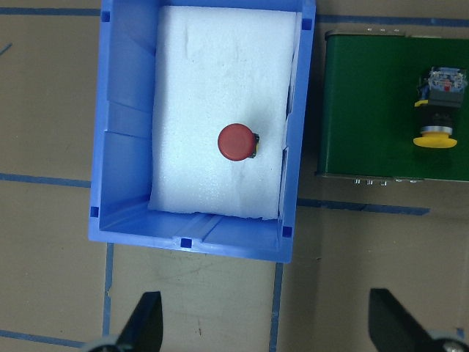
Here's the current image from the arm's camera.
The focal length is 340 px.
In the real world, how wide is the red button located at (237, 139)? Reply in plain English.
The real-world width of the red button located at (237, 139) is close to 1.5 in.
